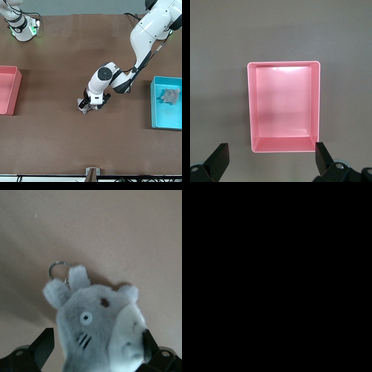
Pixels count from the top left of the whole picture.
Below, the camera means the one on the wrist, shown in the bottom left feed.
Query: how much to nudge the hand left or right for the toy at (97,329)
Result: Right: 0.003 metres
